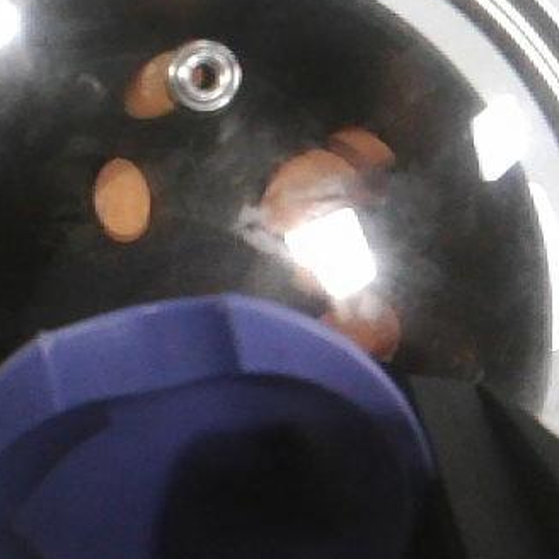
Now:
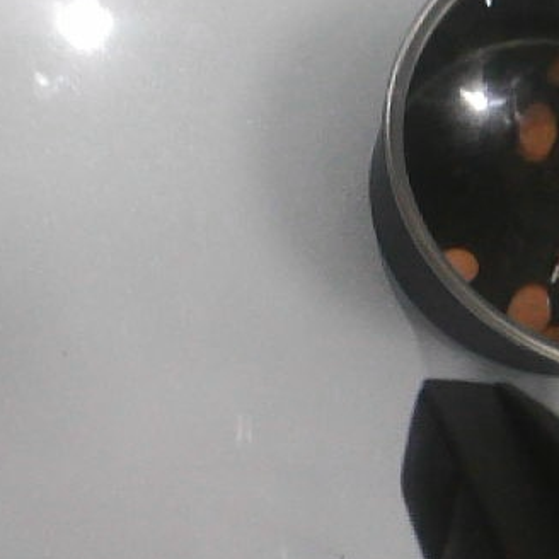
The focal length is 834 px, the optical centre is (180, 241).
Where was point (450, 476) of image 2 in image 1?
on the gripper
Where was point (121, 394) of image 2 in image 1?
out of view
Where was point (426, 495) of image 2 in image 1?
on the gripper
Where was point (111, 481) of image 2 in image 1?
out of view
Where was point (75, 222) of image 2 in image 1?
out of view
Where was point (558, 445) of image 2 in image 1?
on the gripper
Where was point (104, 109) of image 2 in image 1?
out of view
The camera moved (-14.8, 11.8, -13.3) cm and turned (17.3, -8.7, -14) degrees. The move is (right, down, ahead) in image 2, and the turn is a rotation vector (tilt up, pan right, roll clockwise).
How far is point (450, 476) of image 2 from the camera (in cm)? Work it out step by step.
Match in image 1: it moves with the camera, so can't triangulate
Depth by eye ~ 9.6 cm
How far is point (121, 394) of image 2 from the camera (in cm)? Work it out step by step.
Match in image 1: out of view, so can't triangulate
Depth by eye ~ 38.7 cm
